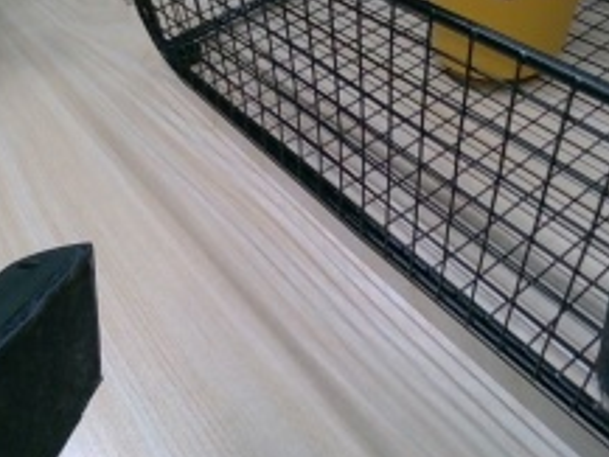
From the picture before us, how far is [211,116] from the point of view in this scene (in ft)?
0.973

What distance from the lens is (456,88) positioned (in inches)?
11.09

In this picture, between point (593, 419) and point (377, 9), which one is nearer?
point (593, 419)

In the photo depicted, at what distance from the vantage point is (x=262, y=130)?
0.270 m

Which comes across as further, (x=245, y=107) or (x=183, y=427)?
(x=245, y=107)

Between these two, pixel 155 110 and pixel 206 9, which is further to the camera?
pixel 206 9

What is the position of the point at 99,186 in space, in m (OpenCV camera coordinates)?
(-0.092, -0.019, 0.271)

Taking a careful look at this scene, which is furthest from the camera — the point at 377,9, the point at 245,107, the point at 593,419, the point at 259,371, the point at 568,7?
the point at 377,9

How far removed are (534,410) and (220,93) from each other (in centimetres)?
20.3

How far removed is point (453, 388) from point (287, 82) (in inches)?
6.84

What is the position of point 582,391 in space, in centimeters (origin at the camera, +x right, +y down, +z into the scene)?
(8.1, 4.7, 17.9)

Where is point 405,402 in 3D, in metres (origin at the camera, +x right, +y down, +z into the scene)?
(0.031, 0.054, 0.190)

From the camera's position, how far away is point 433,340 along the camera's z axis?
8.00 inches

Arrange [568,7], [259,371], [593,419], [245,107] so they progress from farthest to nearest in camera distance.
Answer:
1. [245,107]
2. [568,7]
3. [259,371]
4. [593,419]

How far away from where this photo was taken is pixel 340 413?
190 millimetres

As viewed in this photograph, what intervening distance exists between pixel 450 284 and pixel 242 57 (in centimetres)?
17.9

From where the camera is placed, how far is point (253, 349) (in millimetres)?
208

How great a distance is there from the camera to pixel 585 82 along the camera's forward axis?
0.118 m

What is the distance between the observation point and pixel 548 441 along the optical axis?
17.8cm

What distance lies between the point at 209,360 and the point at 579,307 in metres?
0.125

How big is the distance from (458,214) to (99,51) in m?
0.233

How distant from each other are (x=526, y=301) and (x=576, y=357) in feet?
0.086

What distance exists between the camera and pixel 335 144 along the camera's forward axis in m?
0.268
